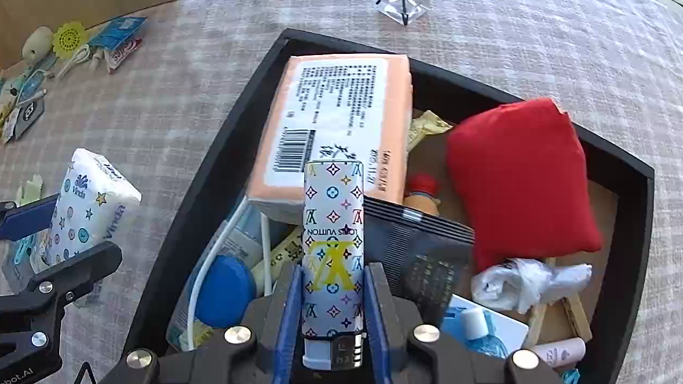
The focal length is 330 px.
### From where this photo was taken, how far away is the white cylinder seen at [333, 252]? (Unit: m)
0.122 m.

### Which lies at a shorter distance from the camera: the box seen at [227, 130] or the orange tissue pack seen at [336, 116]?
The orange tissue pack.

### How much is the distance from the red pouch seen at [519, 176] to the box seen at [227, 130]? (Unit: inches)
8.5 in.

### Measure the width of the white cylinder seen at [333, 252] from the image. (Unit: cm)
2.3 cm.

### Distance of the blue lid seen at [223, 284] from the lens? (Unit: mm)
204 mm.

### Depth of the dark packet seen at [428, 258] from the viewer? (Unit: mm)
156 mm.

